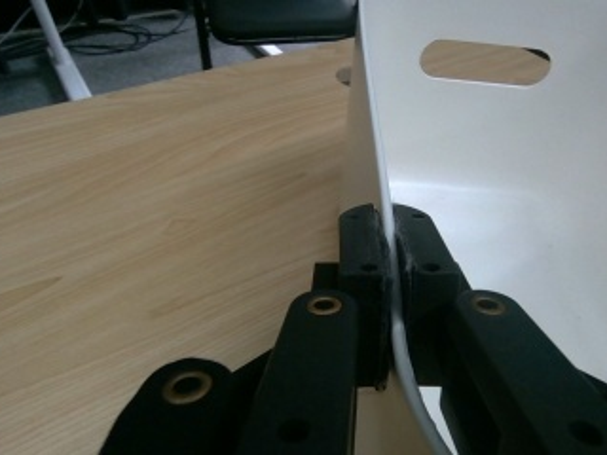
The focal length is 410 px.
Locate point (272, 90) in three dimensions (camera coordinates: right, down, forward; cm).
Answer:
(-3.0, -13.6, 41.3)

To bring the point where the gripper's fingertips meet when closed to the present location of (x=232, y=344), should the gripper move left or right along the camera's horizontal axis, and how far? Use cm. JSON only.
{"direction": "left", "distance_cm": 5.9}

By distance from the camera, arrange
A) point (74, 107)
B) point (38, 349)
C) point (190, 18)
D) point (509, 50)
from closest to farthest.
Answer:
point (38, 349), point (74, 107), point (509, 50), point (190, 18)

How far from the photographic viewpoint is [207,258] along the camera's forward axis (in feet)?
0.878

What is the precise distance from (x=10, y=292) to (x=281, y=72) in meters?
0.310

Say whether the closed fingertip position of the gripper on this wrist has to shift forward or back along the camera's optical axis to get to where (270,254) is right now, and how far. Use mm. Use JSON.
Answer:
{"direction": "forward", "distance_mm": 158}

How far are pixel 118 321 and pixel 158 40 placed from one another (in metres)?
1.876

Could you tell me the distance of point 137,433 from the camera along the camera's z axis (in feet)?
0.173

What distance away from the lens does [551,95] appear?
0.832 feet

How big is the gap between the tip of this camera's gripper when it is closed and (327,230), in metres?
0.174

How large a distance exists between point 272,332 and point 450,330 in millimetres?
172

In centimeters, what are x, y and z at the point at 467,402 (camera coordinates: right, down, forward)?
(2.7, 2.9, 6.5)

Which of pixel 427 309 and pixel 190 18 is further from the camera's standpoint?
pixel 190 18

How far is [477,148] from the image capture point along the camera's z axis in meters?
0.280

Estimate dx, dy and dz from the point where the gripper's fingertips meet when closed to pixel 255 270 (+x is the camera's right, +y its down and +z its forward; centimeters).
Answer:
(-5.0, 1.9, 15.0)

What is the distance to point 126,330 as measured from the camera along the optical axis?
0.766 ft

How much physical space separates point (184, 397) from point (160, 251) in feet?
0.736

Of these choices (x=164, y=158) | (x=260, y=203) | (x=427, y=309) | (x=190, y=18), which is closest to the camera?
(x=427, y=309)

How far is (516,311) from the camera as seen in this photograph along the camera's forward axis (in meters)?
0.067

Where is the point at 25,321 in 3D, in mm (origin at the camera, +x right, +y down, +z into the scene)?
(-150, 51, 237)

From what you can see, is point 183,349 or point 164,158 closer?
point 183,349

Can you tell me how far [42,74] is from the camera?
160.5cm

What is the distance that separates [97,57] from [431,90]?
180.3cm

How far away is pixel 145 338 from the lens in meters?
0.230

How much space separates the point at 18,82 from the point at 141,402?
1.876m

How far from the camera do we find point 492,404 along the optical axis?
0.181ft
